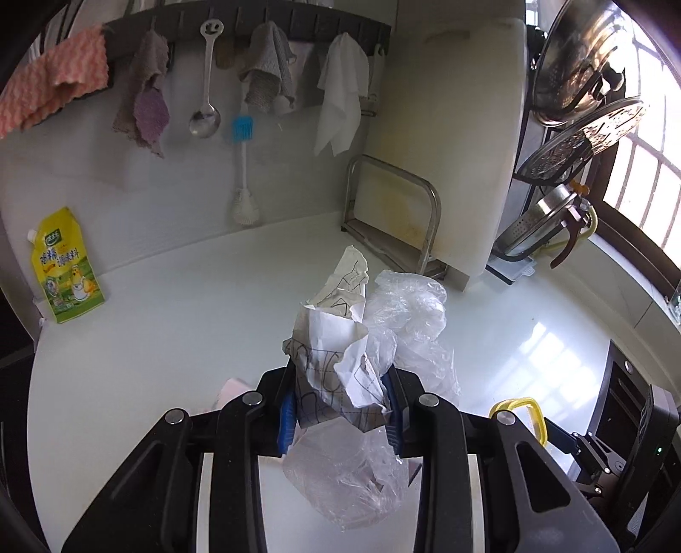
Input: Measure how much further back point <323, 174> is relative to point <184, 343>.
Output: 16.4 cm
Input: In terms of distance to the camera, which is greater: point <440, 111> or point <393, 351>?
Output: Point <440, 111>
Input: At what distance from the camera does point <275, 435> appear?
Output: 6.7 cm
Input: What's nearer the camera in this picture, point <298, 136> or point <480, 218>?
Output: Point <480, 218>
